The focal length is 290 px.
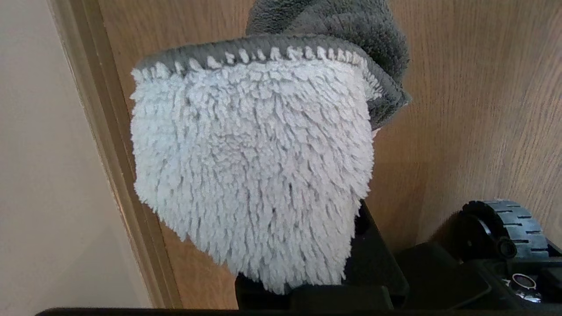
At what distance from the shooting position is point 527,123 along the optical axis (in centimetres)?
43.6

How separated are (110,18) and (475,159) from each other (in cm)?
60.4

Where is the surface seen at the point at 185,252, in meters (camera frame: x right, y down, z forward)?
(-0.191, 0.179, 0.567)

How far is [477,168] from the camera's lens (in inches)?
18.43

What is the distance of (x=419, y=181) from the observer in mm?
484

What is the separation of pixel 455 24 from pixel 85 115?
0.55m

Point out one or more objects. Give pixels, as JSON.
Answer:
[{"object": "cloth", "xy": [254, 175]}]

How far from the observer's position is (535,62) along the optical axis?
408 millimetres

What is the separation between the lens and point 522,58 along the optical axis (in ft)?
1.33

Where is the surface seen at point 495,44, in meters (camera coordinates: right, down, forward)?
(0.306, -0.168, 0.403)

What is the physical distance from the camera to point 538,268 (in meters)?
0.33

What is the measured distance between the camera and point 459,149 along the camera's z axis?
0.46 m

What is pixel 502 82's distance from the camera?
0.42 meters

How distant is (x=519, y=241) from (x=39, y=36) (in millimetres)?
674

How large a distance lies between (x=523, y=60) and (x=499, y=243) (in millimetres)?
264
